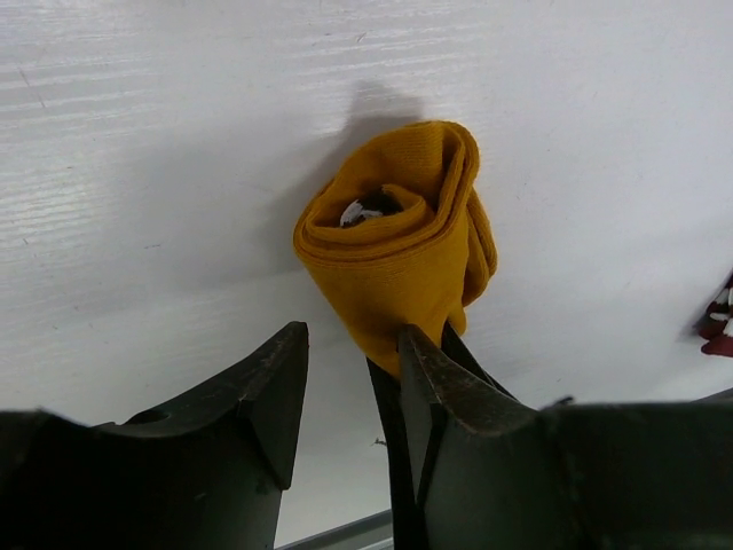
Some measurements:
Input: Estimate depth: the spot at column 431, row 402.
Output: The depth is 3.2 in.
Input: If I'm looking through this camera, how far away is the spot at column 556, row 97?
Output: 6.7 in, roughly.
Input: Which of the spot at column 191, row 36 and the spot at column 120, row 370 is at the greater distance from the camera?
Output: My answer is the spot at column 120, row 370.
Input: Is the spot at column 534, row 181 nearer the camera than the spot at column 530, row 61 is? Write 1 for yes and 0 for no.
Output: 0
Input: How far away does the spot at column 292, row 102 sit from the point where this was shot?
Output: Its depth is about 5.5 in.
